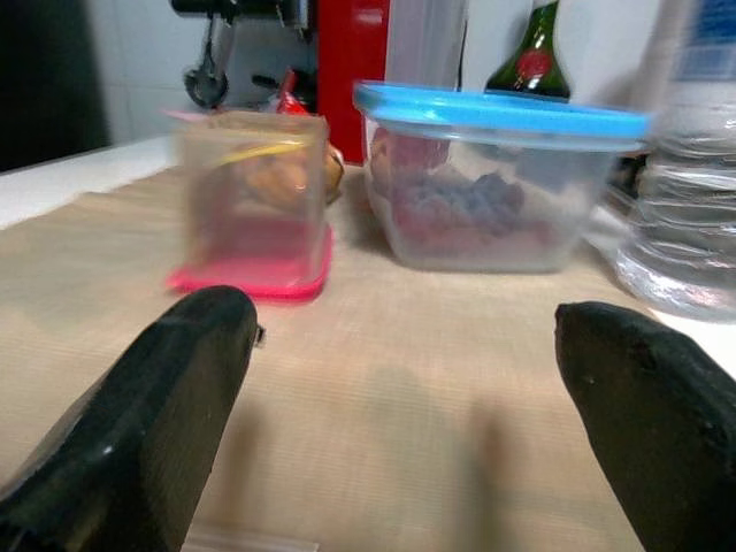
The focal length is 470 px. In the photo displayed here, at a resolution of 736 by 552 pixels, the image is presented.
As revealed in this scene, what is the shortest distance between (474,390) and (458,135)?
0.111 metres

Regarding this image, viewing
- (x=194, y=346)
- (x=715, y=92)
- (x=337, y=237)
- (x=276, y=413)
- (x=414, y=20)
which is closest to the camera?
(x=194, y=346)

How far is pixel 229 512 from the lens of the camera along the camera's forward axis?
11.7 cm

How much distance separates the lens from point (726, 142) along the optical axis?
0.193 m

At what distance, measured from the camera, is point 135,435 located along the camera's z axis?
5.5 centimetres

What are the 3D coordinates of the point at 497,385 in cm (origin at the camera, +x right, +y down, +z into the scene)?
(4.4, 3.9, 15.7)

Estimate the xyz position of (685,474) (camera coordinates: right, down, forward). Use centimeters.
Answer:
(4.3, 2.7, 6.2)

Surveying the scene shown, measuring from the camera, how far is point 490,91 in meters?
0.551

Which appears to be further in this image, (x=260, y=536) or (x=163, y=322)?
(x=260, y=536)

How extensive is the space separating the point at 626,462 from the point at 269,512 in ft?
0.276

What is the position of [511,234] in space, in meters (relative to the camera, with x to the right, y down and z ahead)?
(0.071, -0.018, 0.230)

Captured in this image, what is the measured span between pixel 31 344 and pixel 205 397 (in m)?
0.124

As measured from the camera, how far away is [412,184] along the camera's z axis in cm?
21.8

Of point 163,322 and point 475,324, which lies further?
point 475,324

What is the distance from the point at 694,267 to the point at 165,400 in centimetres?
23.4

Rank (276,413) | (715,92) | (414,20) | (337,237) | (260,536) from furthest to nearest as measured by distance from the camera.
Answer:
(414,20), (337,237), (715,92), (276,413), (260,536)

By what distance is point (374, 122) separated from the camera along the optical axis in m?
0.217

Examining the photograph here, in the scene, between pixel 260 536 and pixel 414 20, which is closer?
pixel 260 536

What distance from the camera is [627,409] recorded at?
0.074m

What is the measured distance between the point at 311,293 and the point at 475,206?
88 mm

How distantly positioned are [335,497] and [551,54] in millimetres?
553

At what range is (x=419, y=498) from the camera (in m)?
0.121

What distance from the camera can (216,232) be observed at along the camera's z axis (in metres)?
0.188
